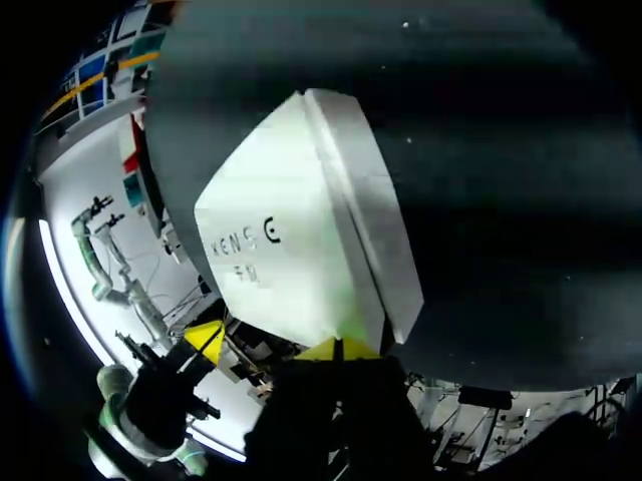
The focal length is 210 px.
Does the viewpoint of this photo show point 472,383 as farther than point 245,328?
No

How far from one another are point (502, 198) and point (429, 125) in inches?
2.00

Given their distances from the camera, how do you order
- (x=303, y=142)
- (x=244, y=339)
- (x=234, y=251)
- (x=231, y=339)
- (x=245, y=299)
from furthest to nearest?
1. (x=244, y=339)
2. (x=231, y=339)
3. (x=245, y=299)
4. (x=234, y=251)
5. (x=303, y=142)

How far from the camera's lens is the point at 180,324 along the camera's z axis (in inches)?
53.27

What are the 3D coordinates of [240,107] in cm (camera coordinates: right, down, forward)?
(-8.4, -13.2, 13.8)

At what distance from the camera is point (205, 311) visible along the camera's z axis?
1.629m

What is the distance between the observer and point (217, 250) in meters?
0.172

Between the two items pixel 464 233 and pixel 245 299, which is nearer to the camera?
pixel 464 233

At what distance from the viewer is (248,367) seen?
2495 mm

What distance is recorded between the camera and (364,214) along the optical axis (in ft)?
0.295

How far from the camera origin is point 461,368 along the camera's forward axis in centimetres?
15.6

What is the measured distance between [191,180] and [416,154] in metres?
0.349

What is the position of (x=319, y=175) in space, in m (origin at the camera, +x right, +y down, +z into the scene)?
(-0.006, -0.032, 0.081)

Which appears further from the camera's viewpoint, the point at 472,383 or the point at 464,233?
the point at 472,383

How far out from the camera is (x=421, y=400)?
2.568ft

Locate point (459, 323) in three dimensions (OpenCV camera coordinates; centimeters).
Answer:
(9.3, 5.0, 13.2)

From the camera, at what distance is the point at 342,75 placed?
86mm

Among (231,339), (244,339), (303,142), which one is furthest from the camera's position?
(244,339)

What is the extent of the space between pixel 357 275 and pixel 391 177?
0.192 feet

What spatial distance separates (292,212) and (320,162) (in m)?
0.026

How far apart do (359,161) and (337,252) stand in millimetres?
43

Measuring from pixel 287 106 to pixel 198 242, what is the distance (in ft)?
1.501

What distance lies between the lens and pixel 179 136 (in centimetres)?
23.8
